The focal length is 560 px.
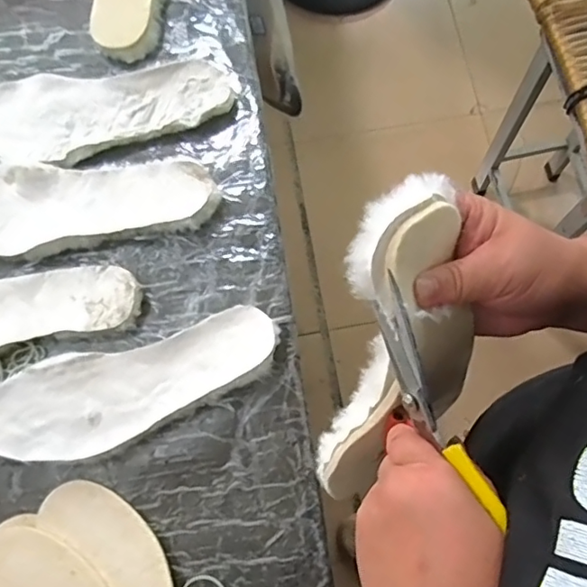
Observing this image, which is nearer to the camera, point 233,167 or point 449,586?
point 449,586

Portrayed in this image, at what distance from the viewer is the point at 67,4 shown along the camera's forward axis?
669 mm

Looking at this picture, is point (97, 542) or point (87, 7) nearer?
point (97, 542)

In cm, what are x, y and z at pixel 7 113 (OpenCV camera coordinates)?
(-28.8, -18.4, 61.4)

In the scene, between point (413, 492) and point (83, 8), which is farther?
point (83, 8)

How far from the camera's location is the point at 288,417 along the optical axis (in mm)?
520

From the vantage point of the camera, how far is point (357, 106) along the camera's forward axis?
1452mm

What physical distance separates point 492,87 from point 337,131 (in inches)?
17.08

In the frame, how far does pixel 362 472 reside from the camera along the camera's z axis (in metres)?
0.398

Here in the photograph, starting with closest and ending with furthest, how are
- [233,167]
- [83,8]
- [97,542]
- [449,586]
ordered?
[449,586] < [97,542] < [233,167] < [83,8]

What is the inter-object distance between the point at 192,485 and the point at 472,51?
55.09 inches

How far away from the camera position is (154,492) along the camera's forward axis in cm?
52.1

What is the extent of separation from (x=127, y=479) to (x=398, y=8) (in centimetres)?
140.5

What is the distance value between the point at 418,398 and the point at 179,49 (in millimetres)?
516

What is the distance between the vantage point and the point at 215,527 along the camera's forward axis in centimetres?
50.7

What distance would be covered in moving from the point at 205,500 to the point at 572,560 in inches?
14.41

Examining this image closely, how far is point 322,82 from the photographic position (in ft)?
4.686

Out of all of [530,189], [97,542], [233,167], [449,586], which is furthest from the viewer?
[530,189]

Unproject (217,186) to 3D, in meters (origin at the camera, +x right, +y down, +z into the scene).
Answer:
(-0.074, -0.109, 0.588)

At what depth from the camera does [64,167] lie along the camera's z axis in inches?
23.75

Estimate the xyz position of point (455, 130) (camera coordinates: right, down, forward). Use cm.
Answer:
(43.7, -43.4, 146.5)

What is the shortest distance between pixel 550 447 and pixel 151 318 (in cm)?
40.7

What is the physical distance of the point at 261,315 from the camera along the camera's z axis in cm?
52.7
